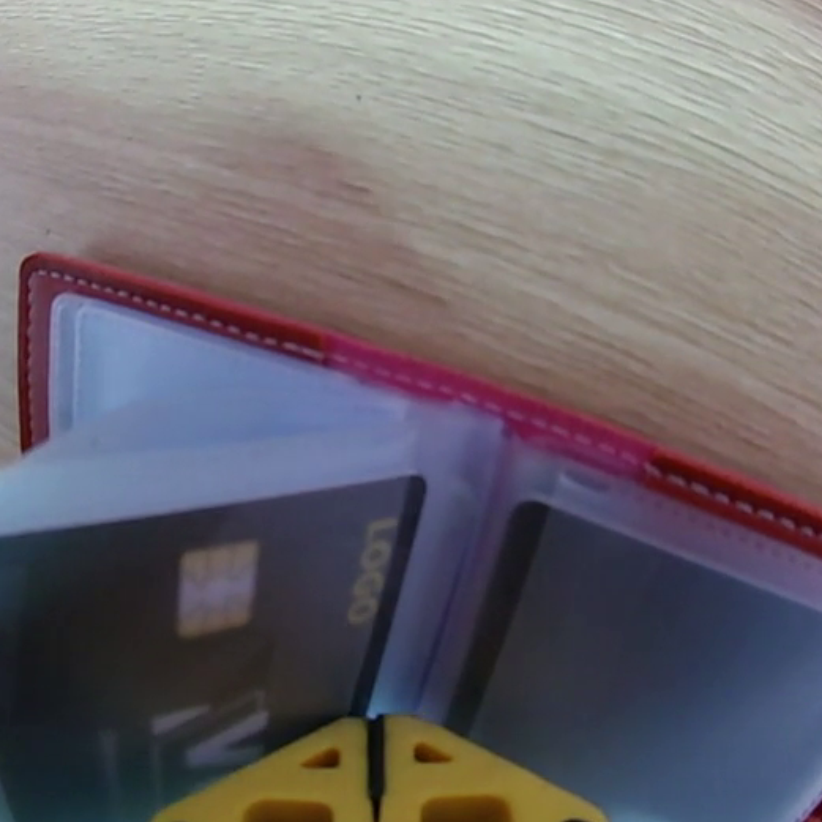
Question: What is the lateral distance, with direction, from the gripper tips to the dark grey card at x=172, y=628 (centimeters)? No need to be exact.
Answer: left 2 centimeters

